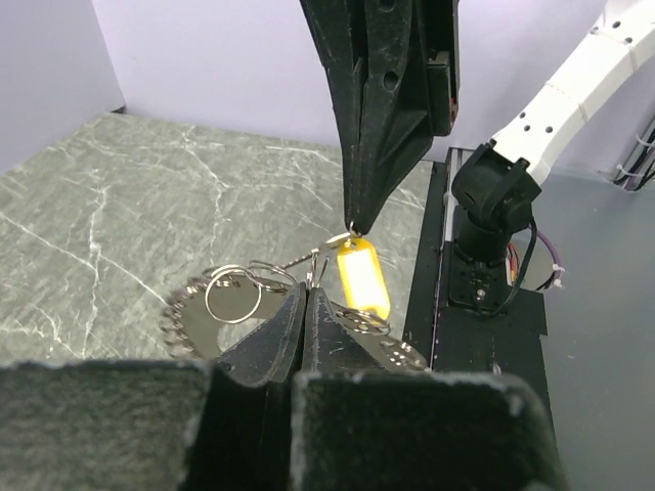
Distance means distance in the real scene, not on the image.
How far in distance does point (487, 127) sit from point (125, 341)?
0.67 meters

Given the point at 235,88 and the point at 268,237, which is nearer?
the point at 268,237

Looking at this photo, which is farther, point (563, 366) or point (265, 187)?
point (265, 187)

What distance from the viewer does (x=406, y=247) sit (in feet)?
1.83

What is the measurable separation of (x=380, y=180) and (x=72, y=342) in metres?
0.41

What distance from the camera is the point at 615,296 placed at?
0.49 meters

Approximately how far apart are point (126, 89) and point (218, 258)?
22.38 inches

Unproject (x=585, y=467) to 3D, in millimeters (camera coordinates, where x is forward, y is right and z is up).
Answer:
(349, 229, -194)

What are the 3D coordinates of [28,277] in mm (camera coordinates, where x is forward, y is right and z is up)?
(506, -381, -38)

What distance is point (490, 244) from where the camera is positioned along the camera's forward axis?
0.49 m

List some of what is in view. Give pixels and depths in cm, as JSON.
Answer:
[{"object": "tag", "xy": [363, 278], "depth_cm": 21.1}]

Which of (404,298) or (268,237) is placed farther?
(268,237)

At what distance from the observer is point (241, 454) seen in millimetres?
51

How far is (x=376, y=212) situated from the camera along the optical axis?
21.9 cm

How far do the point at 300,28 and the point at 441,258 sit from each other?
0.47m

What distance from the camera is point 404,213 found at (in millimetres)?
617

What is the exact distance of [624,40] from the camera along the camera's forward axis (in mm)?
381

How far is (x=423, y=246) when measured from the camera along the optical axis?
565 mm
